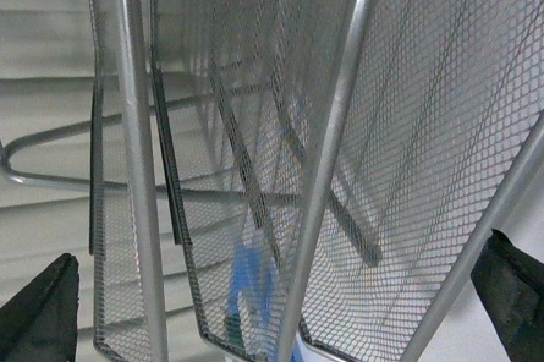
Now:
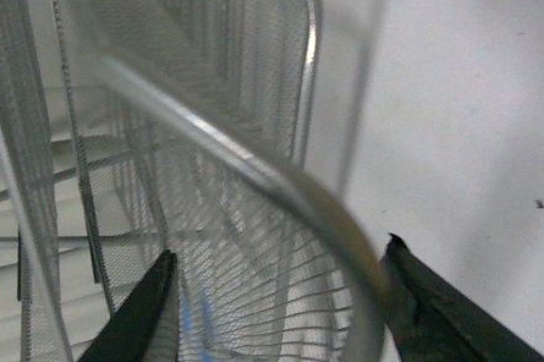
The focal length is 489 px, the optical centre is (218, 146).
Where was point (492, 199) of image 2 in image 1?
out of view
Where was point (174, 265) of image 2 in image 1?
on the gripper
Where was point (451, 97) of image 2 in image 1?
out of view
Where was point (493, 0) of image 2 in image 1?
out of view
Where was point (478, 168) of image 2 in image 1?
out of view
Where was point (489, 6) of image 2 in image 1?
out of view
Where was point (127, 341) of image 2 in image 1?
on the gripper
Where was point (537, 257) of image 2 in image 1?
out of view
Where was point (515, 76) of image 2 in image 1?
out of view
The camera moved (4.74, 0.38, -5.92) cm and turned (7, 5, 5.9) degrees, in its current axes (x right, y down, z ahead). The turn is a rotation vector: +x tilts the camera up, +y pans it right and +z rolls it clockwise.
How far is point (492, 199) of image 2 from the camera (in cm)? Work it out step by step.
Same point in image 1: out of view, so can't triangulate
Depth by eye ≈ 17.3 cm
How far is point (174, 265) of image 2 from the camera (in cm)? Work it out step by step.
Same point in image 1: it moves with the camera, so can't triangulate
Depth by eye ≈ 9.2 cm
